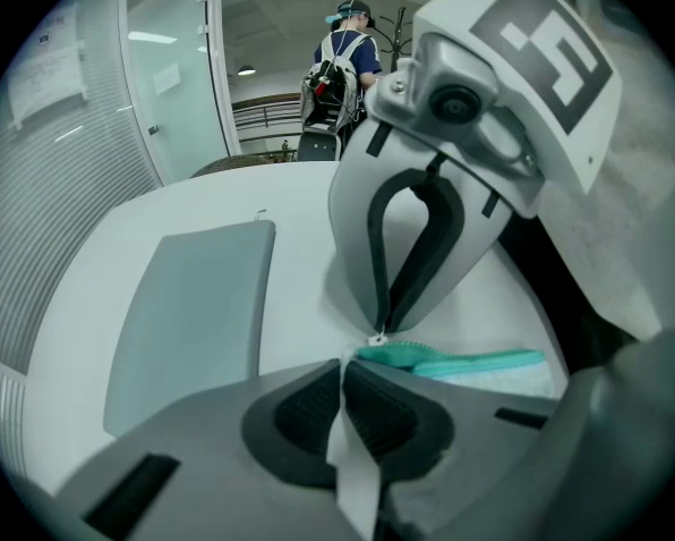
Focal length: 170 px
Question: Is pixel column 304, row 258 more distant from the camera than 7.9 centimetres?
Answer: yes

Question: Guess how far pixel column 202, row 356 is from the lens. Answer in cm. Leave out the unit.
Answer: 9

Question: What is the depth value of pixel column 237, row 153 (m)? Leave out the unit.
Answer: 1.43

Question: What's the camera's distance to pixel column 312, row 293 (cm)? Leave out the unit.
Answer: 13

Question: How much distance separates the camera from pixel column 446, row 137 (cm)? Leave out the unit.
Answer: 7

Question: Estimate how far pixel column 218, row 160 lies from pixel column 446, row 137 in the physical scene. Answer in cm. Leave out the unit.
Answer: 97

